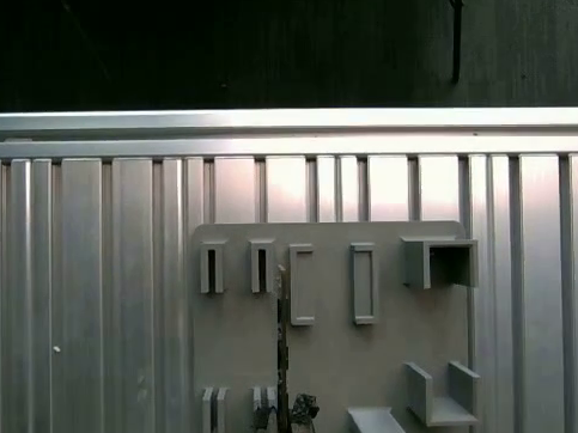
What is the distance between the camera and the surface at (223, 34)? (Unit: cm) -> 118.1 cm
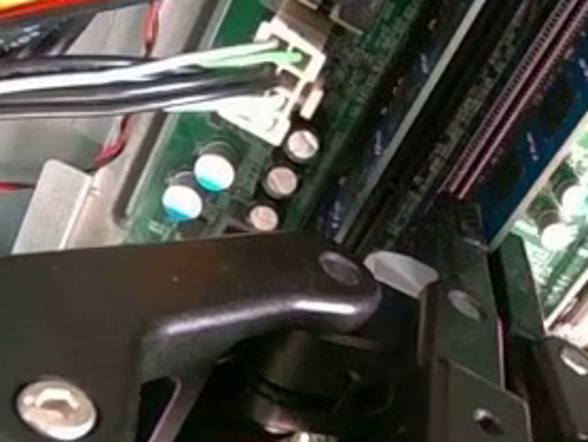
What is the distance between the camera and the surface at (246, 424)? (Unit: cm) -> 11.3 cm
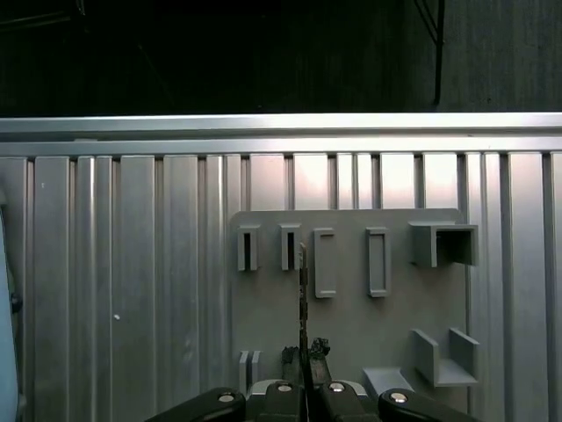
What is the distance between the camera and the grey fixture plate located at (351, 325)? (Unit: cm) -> 30.6 cm
